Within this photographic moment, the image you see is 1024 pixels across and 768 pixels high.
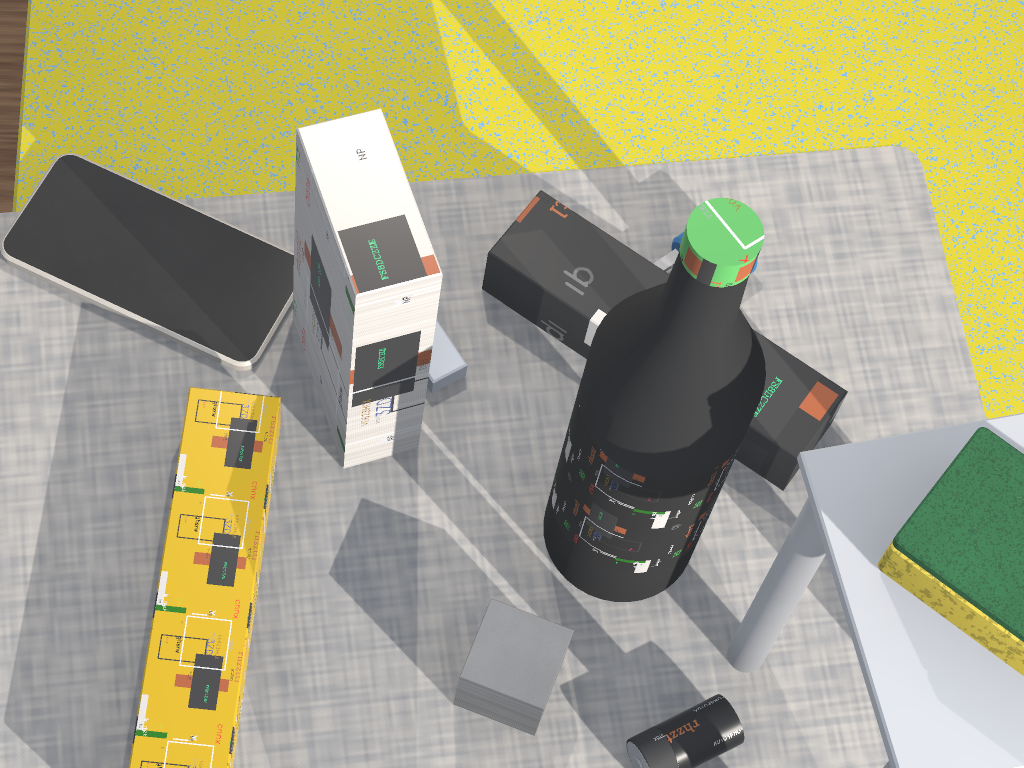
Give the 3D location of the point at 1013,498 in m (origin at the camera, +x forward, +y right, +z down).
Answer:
(0.904, 0.196, 0.045)

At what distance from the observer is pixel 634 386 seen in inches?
37.74

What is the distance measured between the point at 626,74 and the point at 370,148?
11.35 inches

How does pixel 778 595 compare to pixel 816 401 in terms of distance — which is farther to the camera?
pixel 816 401

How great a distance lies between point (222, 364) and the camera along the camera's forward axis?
3.846 feet

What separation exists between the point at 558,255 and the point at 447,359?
7.7cm

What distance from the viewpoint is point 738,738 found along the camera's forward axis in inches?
42.95

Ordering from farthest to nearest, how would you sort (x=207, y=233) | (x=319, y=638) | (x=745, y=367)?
(x=207, y=233) > (x=319, y=638) > (x=745, y=367)

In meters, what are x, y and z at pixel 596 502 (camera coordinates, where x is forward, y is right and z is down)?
(1.047, 0.038, 0.054)

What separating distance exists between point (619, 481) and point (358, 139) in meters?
0.190

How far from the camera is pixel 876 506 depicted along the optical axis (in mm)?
932

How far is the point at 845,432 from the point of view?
118.9cm

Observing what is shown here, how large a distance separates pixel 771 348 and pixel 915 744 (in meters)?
0.313

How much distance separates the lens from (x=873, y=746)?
1116mm

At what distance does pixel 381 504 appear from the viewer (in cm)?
114.7

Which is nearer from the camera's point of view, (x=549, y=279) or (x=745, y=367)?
(x=745, y=367)

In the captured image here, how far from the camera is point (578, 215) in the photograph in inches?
46.57
